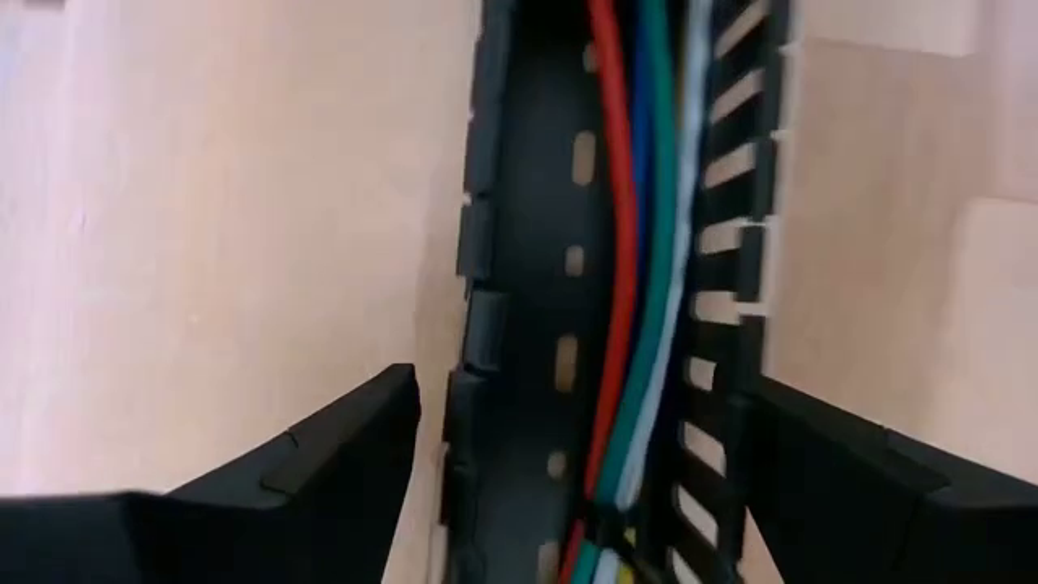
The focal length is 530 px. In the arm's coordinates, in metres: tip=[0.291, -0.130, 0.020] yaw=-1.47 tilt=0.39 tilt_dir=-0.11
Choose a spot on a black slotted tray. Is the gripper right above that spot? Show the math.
Black slotted tray: at (536, 244)
Where the gripper would land: (560, 380)
Gap right in the image ~ -0.006 m
Gap up in the image ~ 0.033 m
Image right, in the arm's axes = (cos(yaw), sin(yaw)) = (cos(-1.47), sin(-1.47)) = (0.101, -0.995)
Image up, in the arm's axes = (-sin(yaw), cos(yaw)) = (0.995, 0.101)
Move = gap right * image right + gap up * image up = -0.006 * (0.101, -0.995) + 0.033 * (0.995, 0.101) = (0.032, 0.009) m
Target = tip + move = (0.291, -0.130) + (0.032, 0.009) = (0.323, -0.121) m
Distance to move = sqrt(0.032**2 + 0.009**2) = 0.033 m
Lined up (within 0.02 m)? 0.033 >= 0.02, so no
